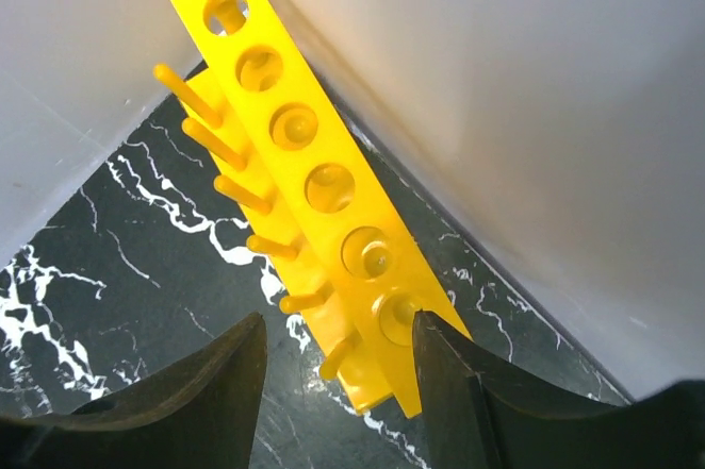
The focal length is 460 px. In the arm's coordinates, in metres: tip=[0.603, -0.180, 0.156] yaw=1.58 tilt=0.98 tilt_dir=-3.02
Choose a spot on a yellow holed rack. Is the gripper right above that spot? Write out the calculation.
Yellow holed rack: at (333, 238)
Where the gripper would land: (342, 312)
Offset right in the image ≈ -0.003 m
Offset up in the image ≈ 0.031 m
Image right, in the arm's axes = (cos(yaw), sin(yaw)) = (cos(1.58), sin(1.58)) = (-0.009, 1.000)
Image up, in the arm's axes = (-sin(yaw), cos(yaw)) = (-1.000, -0.009)
Move = offset right · image right + offset up · image up = -0.003 · (-0.009, 1.000) + 0.031 · (-1.000, -0.009) = (-0.031, -0.003) m
Goal = tip + move = (0.603, -0.180) + (-0.031, -0.003) = (0.572, -0.183) m
Length of the move = √((-0.031)² + (-0.003)²) = 0.031 m
Lined up (within 0.02 m)? 0.031 ≥ 0.02, so no
